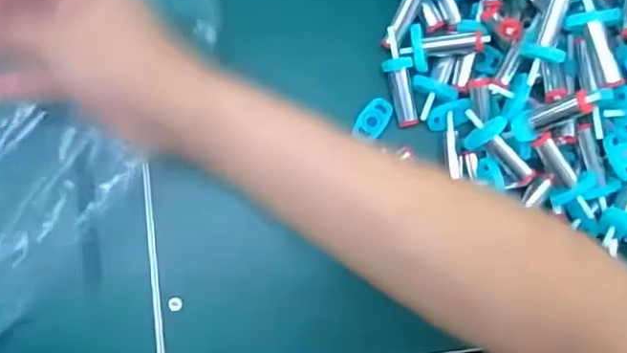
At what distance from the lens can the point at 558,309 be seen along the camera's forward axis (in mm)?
261

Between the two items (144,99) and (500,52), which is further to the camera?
(500,52)

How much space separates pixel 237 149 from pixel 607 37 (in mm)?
223

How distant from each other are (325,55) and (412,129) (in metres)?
0.079

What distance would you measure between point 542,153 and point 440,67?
8.9 cm

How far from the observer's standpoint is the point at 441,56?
1.313ft

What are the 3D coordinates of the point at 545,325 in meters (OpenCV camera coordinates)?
(0.106, 0.068, 0.266)

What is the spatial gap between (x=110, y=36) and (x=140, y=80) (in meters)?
0.024

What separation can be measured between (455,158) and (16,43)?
25.6cm

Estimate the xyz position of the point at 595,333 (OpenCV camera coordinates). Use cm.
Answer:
(12.3, 6.8, 25.1)

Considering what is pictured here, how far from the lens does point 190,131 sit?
305 mm

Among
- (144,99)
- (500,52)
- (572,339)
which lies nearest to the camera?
(572,339)

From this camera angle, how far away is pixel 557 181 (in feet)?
1.230

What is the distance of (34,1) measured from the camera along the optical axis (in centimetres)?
30.0

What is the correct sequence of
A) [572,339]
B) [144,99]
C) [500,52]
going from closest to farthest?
[572,339]
[144,99]
[500,52]

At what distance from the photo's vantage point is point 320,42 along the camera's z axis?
1.361ft

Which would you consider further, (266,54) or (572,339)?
(266,54)

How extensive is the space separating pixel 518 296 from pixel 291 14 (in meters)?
0.244

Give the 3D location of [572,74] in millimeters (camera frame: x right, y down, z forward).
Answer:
(165, -65, 368)

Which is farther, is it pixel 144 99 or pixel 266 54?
pixel 266 54

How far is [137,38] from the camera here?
300 millimetres

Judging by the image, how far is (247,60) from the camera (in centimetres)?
40.9

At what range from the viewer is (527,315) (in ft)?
0.886
